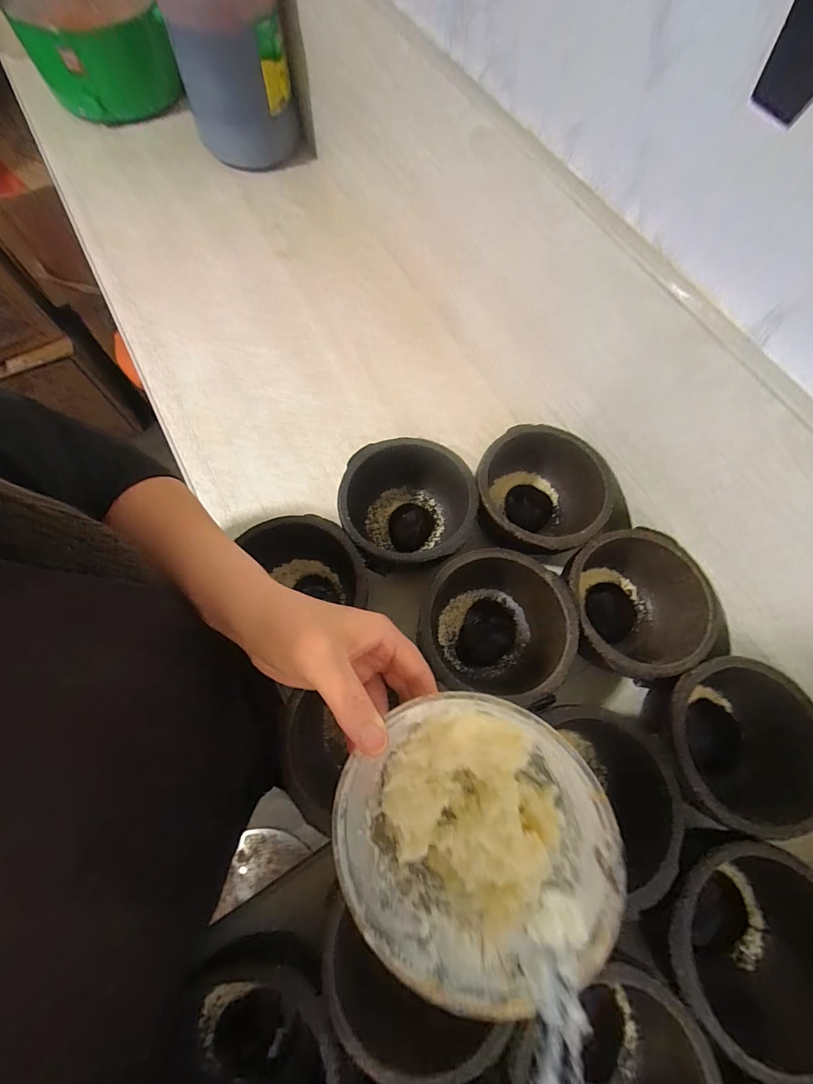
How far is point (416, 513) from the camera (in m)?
0.425
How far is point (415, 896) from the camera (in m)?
0.186
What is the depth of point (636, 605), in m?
0.399
